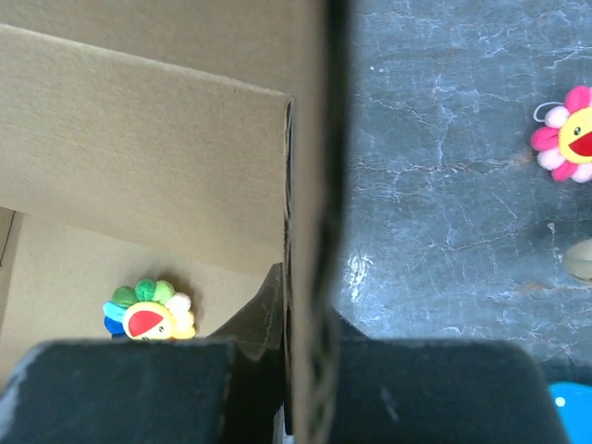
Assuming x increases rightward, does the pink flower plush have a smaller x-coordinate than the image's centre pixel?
no
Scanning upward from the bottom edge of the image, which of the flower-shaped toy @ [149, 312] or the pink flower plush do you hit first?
the flower-shaped toy
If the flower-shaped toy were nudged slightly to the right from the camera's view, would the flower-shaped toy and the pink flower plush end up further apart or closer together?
closer together
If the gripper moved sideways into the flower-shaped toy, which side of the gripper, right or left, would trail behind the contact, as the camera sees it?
right
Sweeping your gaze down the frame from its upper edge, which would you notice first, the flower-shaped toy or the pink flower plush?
the pink flower plush
